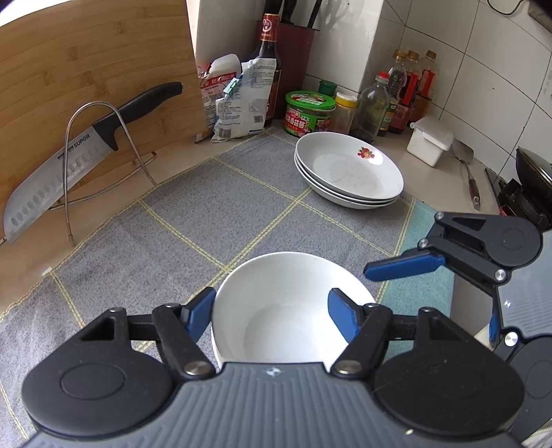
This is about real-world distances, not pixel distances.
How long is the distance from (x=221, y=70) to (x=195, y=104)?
0.14 metres

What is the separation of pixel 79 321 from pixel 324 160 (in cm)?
41.4

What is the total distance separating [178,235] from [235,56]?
1.214ft

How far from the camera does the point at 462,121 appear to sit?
0.69 m

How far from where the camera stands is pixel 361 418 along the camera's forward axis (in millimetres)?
39

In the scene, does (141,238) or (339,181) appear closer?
(141,238)

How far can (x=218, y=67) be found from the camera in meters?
0.40

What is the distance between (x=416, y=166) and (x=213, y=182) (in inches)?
18.32

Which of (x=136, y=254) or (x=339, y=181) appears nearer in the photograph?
(x=136, y=254)

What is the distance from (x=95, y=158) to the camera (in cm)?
24.7

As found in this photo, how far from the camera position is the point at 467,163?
65.1 cm

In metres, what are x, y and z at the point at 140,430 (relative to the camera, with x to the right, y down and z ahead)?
(-0.026, 0.039, 0.034)

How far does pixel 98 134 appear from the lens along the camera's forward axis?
0.24 m

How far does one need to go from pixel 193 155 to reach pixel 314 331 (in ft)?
1.14

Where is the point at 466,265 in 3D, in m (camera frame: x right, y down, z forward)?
(0.113, 0.019, 0.118)

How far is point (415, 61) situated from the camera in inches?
19.84

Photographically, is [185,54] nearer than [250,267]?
No

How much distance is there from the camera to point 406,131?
68.6cm

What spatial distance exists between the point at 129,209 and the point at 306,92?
43.1cm

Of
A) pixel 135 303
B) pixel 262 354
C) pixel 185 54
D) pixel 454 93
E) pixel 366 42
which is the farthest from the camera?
pixel 454 93

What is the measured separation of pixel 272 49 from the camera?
1.316ft

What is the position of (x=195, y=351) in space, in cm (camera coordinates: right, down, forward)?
(-2.3, 3.6, 6.8)

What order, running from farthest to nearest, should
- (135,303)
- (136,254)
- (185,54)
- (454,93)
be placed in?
(454,93)
(185,54)
(136,254)
(135,303)
